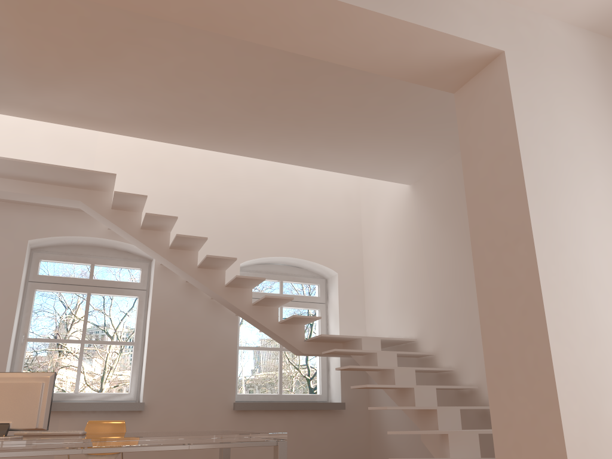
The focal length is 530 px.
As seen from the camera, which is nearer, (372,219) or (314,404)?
(314,404)

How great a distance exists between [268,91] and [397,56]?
4.51 ft

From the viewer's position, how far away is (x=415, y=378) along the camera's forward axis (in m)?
4.86

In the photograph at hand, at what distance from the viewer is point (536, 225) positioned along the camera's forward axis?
114 inches

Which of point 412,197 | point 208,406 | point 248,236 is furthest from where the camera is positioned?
point 248,236

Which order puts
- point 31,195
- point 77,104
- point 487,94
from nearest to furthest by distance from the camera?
point 487,94, point 77,104, point 31,195

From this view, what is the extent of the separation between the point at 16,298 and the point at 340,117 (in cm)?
371

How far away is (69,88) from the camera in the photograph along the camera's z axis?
14.1 ft

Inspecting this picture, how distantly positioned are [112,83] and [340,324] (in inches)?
154

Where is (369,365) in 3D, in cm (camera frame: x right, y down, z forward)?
(63, 134, 524)

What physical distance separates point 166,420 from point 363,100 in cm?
379

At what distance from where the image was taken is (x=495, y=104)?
129 inches

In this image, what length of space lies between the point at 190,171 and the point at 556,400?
16.3ft

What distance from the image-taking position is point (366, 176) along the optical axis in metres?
5.94

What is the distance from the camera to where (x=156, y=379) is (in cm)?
563

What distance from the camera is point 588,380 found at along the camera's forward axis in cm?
271

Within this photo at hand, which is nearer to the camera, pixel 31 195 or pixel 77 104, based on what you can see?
pixel 77 104

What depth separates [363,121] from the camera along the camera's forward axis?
481 centimetres

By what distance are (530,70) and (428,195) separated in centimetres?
260

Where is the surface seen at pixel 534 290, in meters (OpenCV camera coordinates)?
(1.21, 0.32, 2.82)

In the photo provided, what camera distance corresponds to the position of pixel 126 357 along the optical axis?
7.53 meters

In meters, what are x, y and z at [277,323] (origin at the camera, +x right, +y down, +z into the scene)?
(-0.31, 0.99, 5.62)

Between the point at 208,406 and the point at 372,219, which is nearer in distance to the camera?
the point at 208,406
